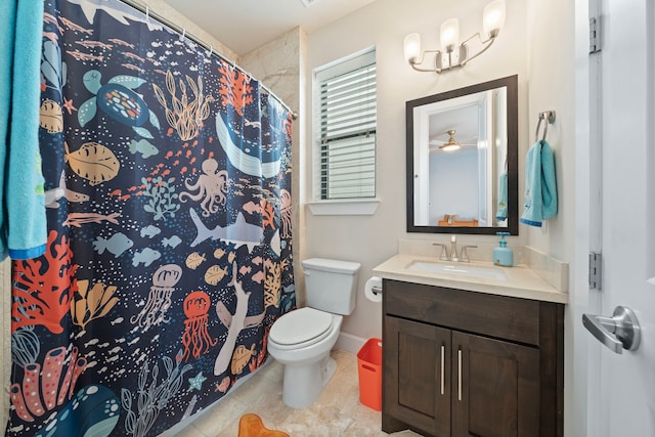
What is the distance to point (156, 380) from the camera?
3.33 feet

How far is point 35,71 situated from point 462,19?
1.95 m

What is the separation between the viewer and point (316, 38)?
1.91 meters

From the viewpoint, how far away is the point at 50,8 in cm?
74

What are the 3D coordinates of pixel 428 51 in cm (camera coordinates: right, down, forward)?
(64, -106, 146)

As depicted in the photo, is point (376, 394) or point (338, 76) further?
point (338, 76)

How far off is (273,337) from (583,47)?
1.63m

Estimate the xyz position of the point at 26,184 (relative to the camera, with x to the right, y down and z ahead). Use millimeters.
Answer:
(-723, -81, 548)

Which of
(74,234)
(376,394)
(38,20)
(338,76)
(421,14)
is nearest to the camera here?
(38,20)

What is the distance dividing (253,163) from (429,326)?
1332 millimetres

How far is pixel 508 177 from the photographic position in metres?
1.27

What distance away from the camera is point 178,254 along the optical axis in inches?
42.9

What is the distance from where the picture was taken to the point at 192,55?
1.15m

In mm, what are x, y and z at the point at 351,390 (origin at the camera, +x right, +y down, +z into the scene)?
(151, 1076, 1431)

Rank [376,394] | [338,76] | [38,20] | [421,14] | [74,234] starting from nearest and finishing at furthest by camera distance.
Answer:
[38,20] < [74,234] < [376,394] < [421,14] < [338,76]

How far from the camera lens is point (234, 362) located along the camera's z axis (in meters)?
1.33

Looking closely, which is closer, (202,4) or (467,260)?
(467,260)

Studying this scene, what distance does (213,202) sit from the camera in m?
1.23

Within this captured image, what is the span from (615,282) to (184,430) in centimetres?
177

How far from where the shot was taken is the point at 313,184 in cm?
195

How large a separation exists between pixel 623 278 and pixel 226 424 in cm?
166

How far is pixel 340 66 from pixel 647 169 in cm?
192

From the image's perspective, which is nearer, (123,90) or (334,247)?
(123,90)
